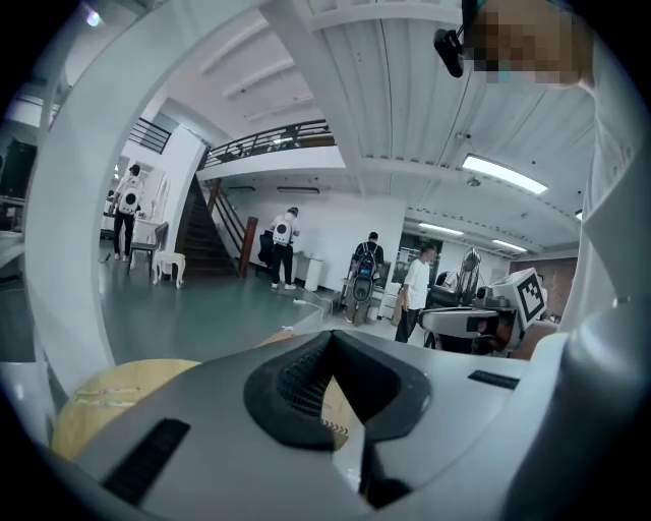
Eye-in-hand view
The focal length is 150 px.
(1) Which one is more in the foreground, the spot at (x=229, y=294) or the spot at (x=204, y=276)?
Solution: spot at (x=229, y=294)
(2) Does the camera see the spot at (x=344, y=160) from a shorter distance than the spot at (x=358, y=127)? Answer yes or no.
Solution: No.
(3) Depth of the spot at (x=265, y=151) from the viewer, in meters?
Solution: 3.42
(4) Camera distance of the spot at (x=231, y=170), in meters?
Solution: 3.39
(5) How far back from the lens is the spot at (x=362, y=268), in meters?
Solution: 2.68
